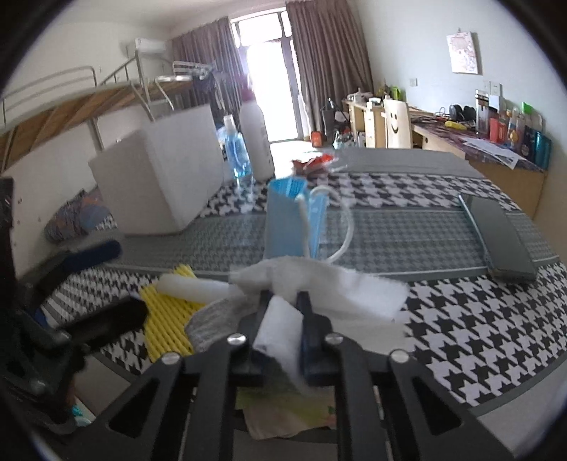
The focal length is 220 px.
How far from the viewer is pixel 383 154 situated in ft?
1.355

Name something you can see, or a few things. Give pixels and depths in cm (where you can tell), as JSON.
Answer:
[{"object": "houndstooth tablecloth", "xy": [478, 336]}, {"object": "yellow foam net", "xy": [166, 312]}, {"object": "white tissue", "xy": [319, 290], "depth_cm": 11.2}, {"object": "blue face mask", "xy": [291, 220], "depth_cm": 14.2}, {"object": "white foam tube", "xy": [195, 287], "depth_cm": 17.0}, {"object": "grey cloth", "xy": [209, 323], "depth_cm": 12.4}]

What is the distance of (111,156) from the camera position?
0.215 meters

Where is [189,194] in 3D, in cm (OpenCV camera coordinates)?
(-13.9, -6.9, 29.3)

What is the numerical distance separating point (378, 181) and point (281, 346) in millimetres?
312

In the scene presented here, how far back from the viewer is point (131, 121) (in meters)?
2.150

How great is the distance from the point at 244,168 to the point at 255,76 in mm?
3725

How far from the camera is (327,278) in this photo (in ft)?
0.372

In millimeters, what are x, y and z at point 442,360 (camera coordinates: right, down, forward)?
(108, 81, 101)

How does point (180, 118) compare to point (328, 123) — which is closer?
point (180, 118)

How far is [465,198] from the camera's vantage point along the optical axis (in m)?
0.219

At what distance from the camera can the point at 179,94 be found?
2926 mm

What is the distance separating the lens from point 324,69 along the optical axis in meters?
2.618

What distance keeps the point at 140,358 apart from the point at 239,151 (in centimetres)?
37.8

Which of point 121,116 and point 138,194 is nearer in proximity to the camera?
point 138,194

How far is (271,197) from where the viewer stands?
141 millimetres

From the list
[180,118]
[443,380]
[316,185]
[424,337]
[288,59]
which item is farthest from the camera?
[288,59]

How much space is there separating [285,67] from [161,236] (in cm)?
386.0
